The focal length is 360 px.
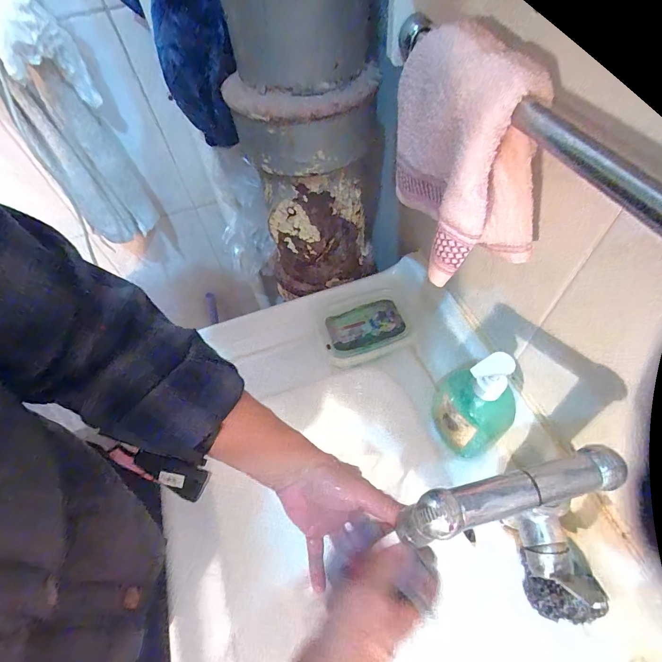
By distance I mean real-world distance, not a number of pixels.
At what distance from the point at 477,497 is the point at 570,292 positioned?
0.221m

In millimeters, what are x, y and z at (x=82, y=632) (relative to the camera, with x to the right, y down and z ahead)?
(-165, 201, 243)

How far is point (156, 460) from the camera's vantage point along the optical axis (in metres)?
0.340

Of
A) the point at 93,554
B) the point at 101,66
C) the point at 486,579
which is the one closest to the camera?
the point at 93,554

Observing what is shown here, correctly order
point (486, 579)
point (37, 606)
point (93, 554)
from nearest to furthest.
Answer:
point (37, 606), point (93, 554), point (486, 579)

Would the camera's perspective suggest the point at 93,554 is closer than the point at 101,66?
Yes

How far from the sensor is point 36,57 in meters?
0.421

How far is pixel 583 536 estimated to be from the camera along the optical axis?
397mm

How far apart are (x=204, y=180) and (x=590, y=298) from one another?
59.1 cm

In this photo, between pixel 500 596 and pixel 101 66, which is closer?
pixel 500 596

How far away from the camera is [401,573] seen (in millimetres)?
345

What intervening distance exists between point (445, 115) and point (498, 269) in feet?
0.745

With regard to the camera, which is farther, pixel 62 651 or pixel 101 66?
pixel 101 66

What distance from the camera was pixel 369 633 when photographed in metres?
0.282

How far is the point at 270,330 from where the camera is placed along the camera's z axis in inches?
23.33

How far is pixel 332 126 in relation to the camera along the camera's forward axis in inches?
16.02

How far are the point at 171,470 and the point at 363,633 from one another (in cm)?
21.1

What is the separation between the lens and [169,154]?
0.614 metres

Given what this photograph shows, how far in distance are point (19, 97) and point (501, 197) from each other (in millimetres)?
579

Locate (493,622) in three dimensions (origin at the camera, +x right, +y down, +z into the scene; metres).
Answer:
(0.198, 0.356, 0.445)

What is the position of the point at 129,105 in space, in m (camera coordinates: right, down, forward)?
(-0.307, -0.344, 0.556)

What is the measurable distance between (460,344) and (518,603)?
31.8 cm

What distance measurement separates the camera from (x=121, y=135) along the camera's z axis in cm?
59.3
